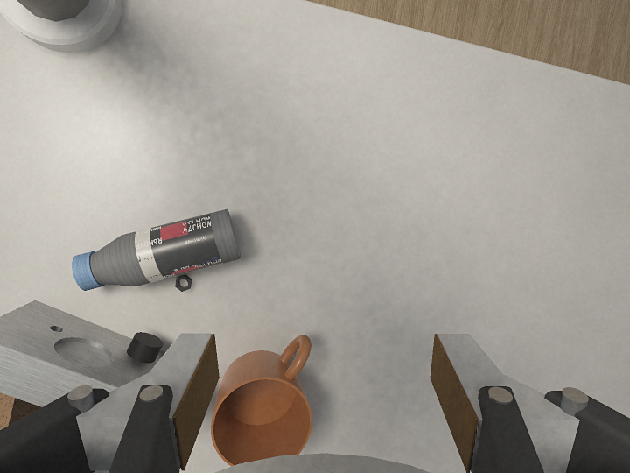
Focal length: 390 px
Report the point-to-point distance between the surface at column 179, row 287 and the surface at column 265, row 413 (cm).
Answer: 15
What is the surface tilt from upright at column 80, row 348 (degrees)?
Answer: 0
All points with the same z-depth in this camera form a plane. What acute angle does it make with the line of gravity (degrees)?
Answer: 79
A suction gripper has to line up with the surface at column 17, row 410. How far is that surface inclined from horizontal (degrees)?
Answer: 90
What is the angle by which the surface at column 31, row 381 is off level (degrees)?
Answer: 0
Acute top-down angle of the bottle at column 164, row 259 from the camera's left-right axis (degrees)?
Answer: 14
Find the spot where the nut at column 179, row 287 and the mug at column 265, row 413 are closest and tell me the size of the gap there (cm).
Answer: 8
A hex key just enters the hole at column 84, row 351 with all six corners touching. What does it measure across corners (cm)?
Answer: 4
